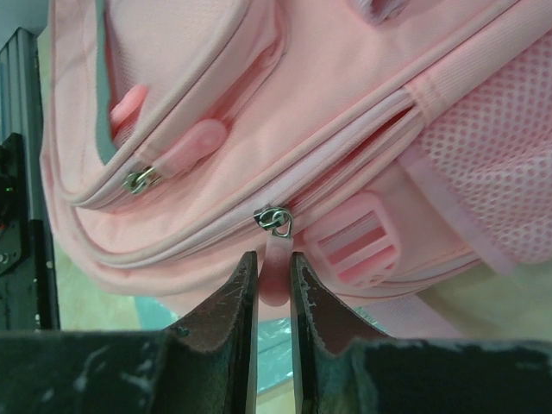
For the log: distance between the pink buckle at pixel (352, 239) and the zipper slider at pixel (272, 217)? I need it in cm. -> 3.3 cm
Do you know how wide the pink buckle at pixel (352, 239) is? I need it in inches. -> 1.2 in
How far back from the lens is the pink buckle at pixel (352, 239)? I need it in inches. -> 5.6 in
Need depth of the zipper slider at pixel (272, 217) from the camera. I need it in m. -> 0.131 m
